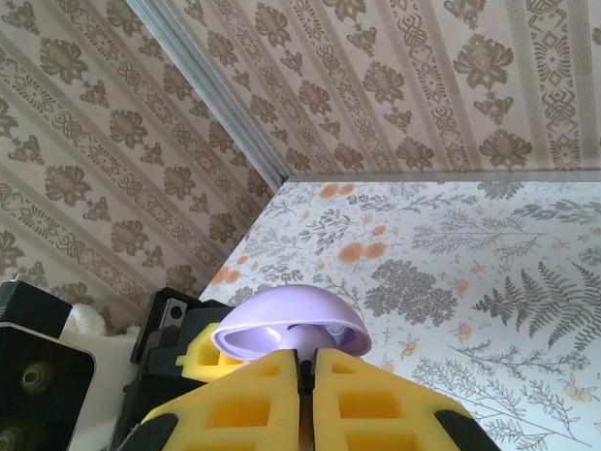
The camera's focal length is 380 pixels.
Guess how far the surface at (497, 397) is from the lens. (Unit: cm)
35.1 centimetres

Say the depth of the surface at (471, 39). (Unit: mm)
439 millimetres

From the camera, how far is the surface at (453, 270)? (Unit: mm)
469 millimetres

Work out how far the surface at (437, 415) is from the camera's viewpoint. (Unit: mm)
61 millimetres

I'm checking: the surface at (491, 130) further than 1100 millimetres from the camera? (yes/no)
No

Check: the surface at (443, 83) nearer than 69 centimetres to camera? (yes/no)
Yes

